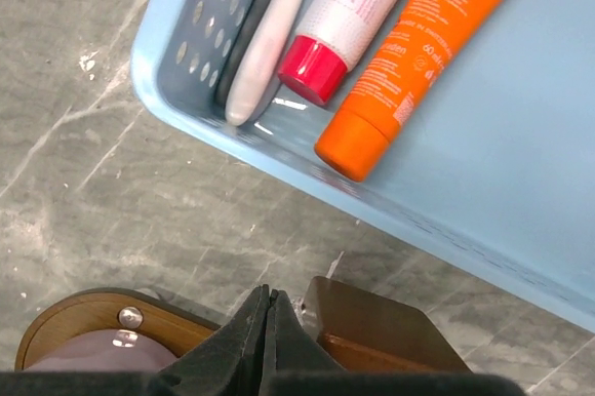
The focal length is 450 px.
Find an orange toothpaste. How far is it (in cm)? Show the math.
Position in the image: (439, 23)
Edge pixels: (378, 52), (427, 90)
Span in the image = √((427 - 378)² + (90 - 52)²) = 62 px
Physical span ≈ 2.8 cm
Depth = focal length × physical span / span in the image = 450 × 2.8 / 62 = 20.3 cm
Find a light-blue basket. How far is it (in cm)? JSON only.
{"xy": [542, 177], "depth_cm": 22.9}
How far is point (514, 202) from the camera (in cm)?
23.2
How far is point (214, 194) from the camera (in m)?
0.24
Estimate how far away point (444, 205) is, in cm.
23.2
